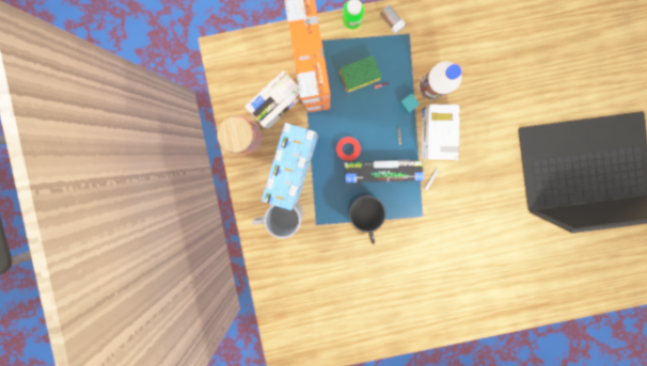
**Question:** Which sits in front relative to the camera, the surface at x=400, y=133 or the surface at x=435, y=85? Answer in a sentence.
**Answer:** In this photo, of the surface at x=400, y=133 and the surface at x=435, y=85, the one closer to the camera is the surface at x=435, y=85.

**Question:** What's the camera's distance to the jar near x=239, y=136? Answer in a sentence.
**Answer:** The distance from the camera to the jar near x=239, y=136 is 96.4 cm.

**Question:** Does the surface at x=207, y=152 lie farther from the camera than the surface at x=313, y=337?
**Answer:** Yes.

